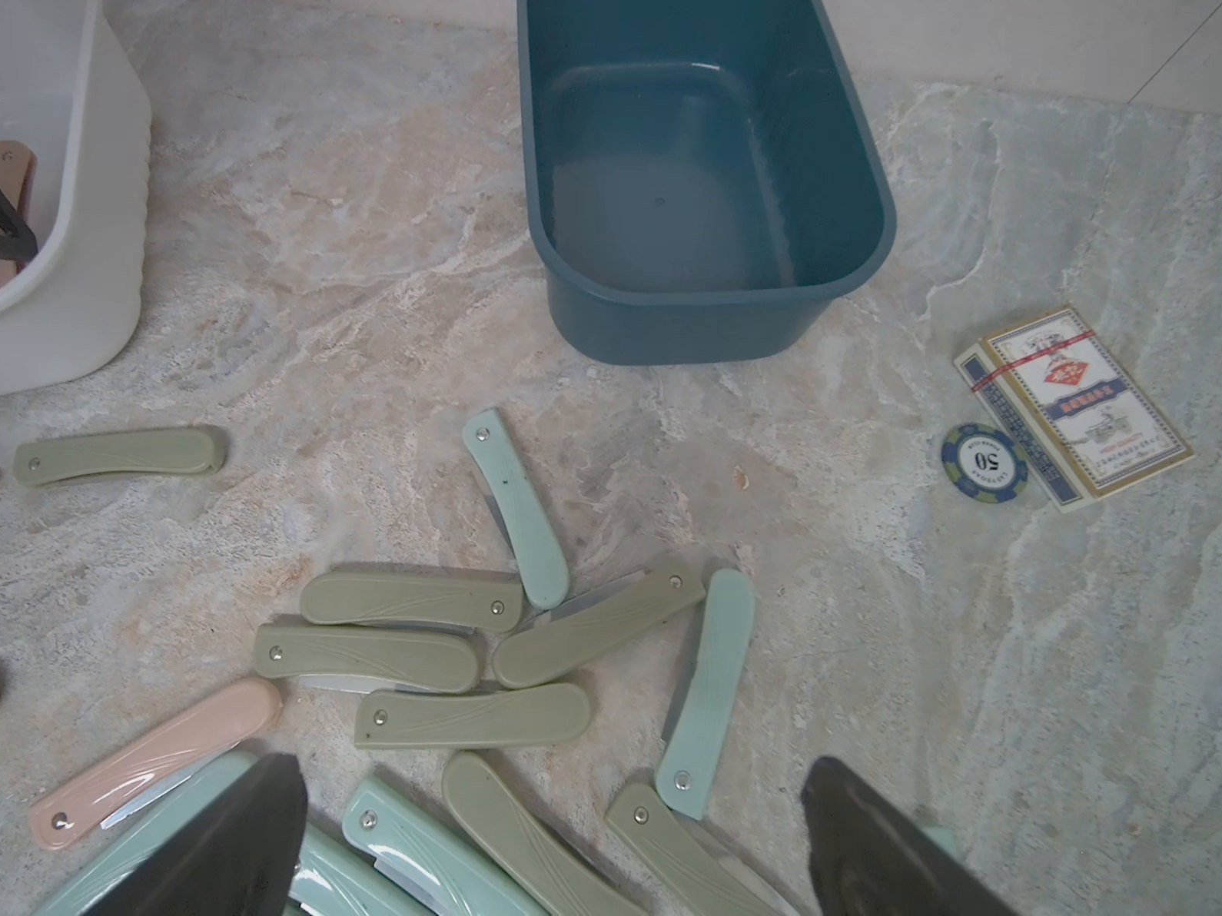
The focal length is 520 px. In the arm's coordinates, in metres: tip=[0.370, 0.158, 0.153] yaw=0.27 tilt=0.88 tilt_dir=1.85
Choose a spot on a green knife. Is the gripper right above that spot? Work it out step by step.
Green knife: at (520, 844)
Where the gripper would land: (556, 747)
Gap right in the image ~ -0.014 m
Gap up in the image ~ -0.031 m
Image right, in the arm's axes = (cos(yaw), sin(yaw)) = (cos(0.27), sin(0.27)) = (0.964, 0.267)
Image up, in the arm's axes = (-sin(yaw), cos(yaw)) = (-0.267, 0.964)
Move = gap right * image right + gap up * image up = -0.014 * (0.964, 0.267) + (-0.031) * (-0.267, 0.964) = (-0.005, -0.034) m
Target = tip + move = (0.370, 0.158) + (-0.005, -0.034) = (0.365, 0.124) m
Length of the move = sqrt((-0.005)**2 + (-0.034)**2) = 0.034 m
Lined up (within 0.02 m)? 0.034 >= 0.02, so no
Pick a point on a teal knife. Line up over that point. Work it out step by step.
Teal knife: at (516, 507)
Where the gripper would land: (556, 747)
Gap right in the image ~ -0.019 m
Gap up in the image ~ 0.099 m
Image right, in the arm's axes = (cos(yaw), sin(yaw)) = (cos(0.27), sin(0.27)) = (0.964, 0.267)
Image up, in the arm's axes = (-sin(yaw), cos(yaw)) = (-0.267, 0.964)
Move = gap right * image right + gap up * image up = -0.019 * (0.964, 0.267) + 0.099 * (-0.267, 0.964) = (-0.045, 0.090) m
Target = tip + move = (0.370, 0.158) + (-0.045, 0.090) = (0.325, 0.248) m
Length of the move = sqrt((-0.045)**2 + 0.090**2) = 0.101 m
Lined up before the move (within 0.02 m)? 0.101 >= 0.02, so no
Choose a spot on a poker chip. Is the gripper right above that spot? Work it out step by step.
Poker chip: at (987, 469)
Where the gripper would land: (556, 747)
Gap right in the image ~ 0.218 m
Gap up in the image ~ 0.119 m
Image right, in the arm's axes = (cos(yaw), sin(yaw)) = (cos(0.27), sin(0.27)) = (0.964, 0.267)
Image up, in the arm's axes = (-sin(yaw), cos(yaw)) = (-0.267, 0.964)
Move = gap right * image right + gap up * image up = 0.218 * (0.964, 0.267) + 0.119 * (-0.267, 0.964) = (0.178, 0.173) m
Target = tip + move = (0.370, 0.158) + (0.178, 0.173) = (0.548, 0.331) m
Length of the move = sqrt(0.178**2 + 0.173**2) = 0.248 m
Lined up (within 0.02 m)? 0.248 >= 0.02, so no
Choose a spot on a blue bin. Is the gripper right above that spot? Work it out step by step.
Blue bin: at (710, 200)
Where the gripper would land: (556, 747)
Gap right in the image ~ 0.096 m
Gap up in the image ~ 0.286 m
Image right, in the arm's axes = (cos(yaw), sin(yaw)) = (cos(0.27), sin(0.27)) = (0.964, 0.267)
Image up, in the arm's axes = (-sin(yaw), cos(yaw)) = (-0.267, 0.964)
Move = gap right * image right + gap up * image up = 0.096 * (0.964, 0.267) + 0.286 * (-0.267, 0.964) = (0.016, 0.301) m
Target = tip + move = (0.370, 0.158) + (0.016, 0.301) = (0.386, 0.459) m
Length of the move = sqrt(0.016**2 + 0.301**2) = 0.301 m
Lined up (within 0.02 m)? 0.301 >= 0.02, so no
